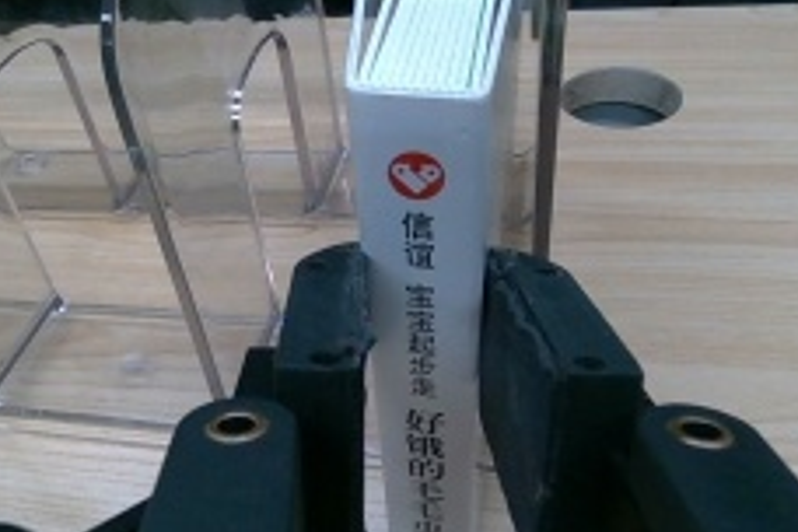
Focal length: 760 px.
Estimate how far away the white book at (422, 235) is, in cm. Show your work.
Real size ≈ 1.6 cm
Endpoints: (360, 230), (493, 242)
Apparent size = √((493 - 360)² + (242 - 230)²) = 134 px
Depth = focal length × real size / apparent size = 760 × 1.6 / 134 = 9.1 cm
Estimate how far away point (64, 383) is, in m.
0.237
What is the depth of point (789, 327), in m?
0.220
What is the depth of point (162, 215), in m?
0.159
